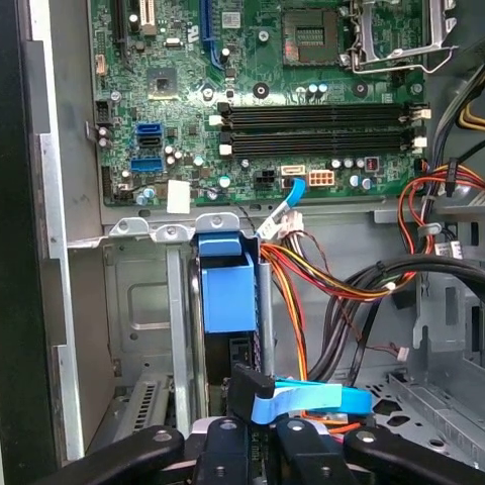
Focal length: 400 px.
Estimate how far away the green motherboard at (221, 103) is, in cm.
29.3
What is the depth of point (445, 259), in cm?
24.2
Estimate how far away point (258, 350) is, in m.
0.17
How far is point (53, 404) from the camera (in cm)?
14.3
